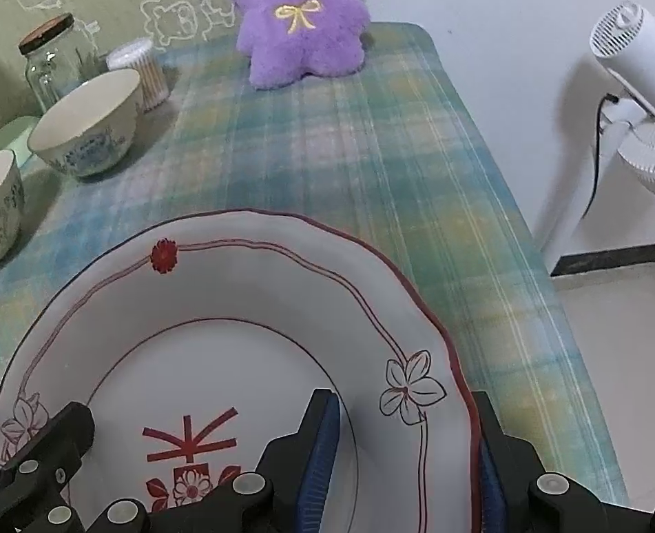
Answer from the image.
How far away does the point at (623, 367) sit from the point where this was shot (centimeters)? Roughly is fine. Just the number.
87
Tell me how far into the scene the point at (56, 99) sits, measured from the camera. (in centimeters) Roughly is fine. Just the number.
38
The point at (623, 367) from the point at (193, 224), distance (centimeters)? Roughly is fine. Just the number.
110
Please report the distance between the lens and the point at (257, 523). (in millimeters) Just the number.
72
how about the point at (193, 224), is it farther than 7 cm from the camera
yes
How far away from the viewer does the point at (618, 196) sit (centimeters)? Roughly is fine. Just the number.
80
